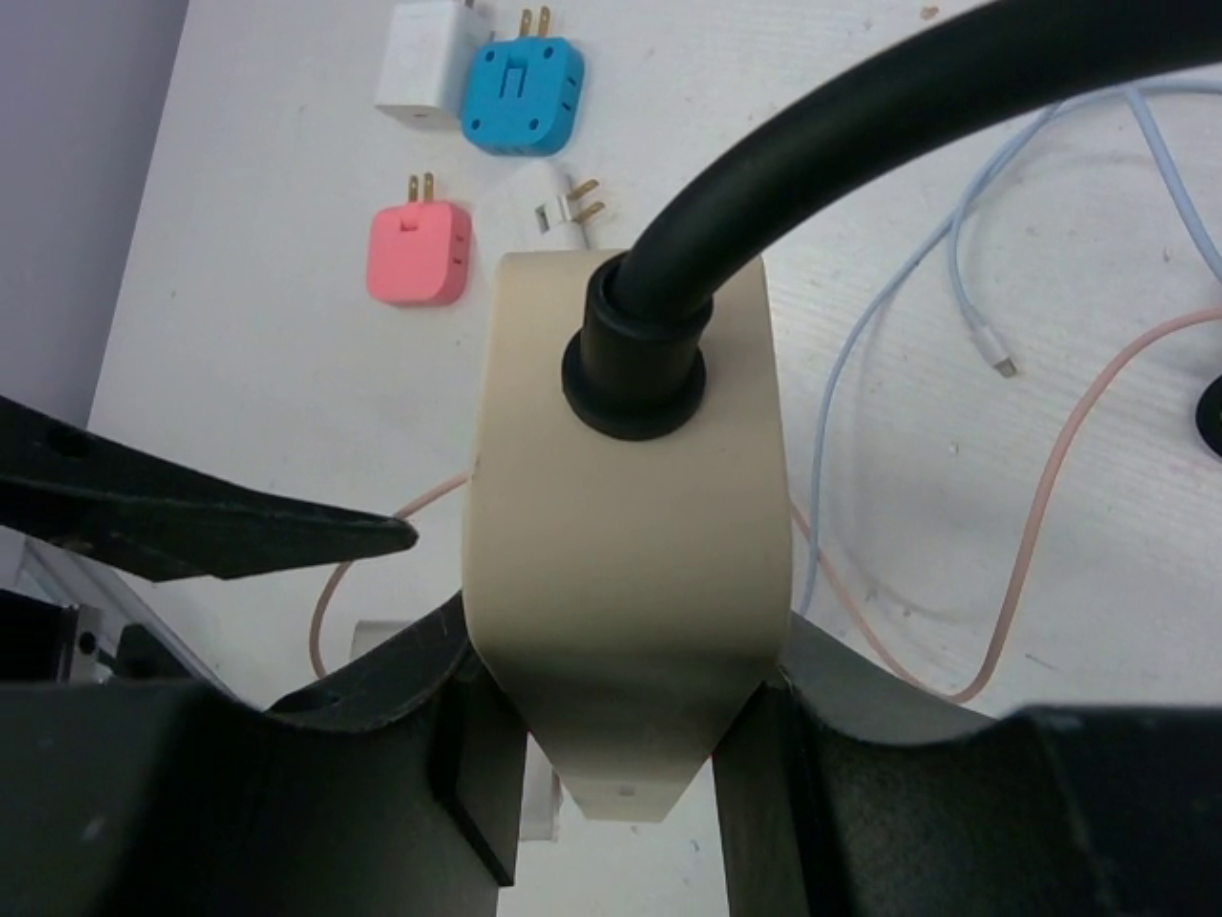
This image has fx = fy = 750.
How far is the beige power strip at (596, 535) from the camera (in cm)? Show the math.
Actual span ≈ 3.3 cm
Edges: (467, 529), (789, 545)
Apparent span = √((789 − 467)² + (545 − 529)²) = 322 px
Distance = focal length × actual span ÷ apparent span = 750 × 3.3 ÷ 322 = 7.7 cm
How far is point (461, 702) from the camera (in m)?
0.076
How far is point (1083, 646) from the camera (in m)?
0.264
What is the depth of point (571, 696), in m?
0.096
